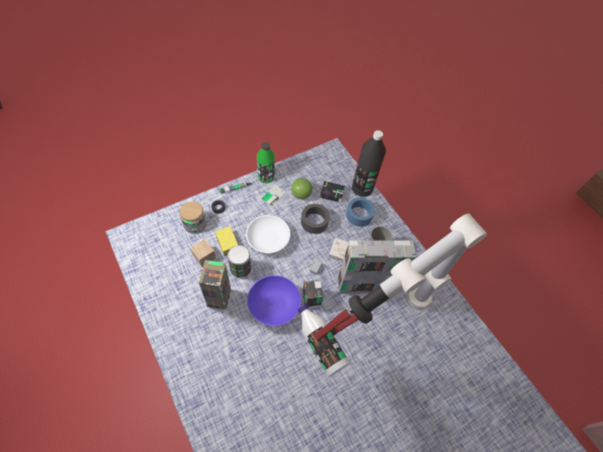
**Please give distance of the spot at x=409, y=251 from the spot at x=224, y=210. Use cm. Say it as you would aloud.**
seventy-two centimetres

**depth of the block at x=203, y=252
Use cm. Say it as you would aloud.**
one hundred forty-nine centimetres

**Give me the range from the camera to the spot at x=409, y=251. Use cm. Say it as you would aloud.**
one hundred twenty-nine centimetres

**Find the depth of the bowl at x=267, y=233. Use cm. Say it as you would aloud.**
one hundred sixty centimetres

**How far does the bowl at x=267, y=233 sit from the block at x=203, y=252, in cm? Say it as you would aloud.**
twenty-five centimetres

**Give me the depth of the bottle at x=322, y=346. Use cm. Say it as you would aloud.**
one hundred twelve centimetres

